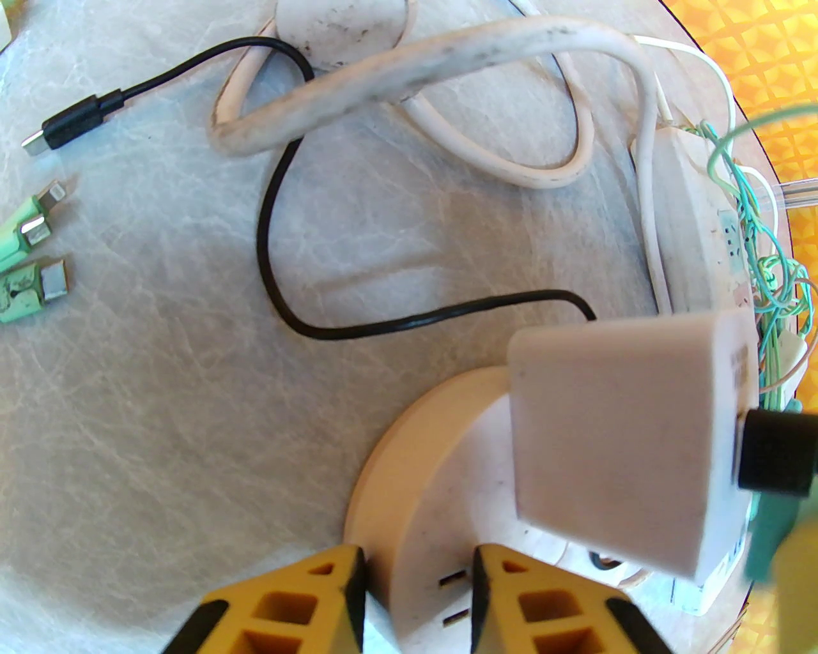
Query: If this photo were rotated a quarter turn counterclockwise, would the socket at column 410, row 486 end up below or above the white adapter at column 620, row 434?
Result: below
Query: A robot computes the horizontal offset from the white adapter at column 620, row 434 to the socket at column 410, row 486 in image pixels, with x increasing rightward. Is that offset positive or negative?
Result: negative
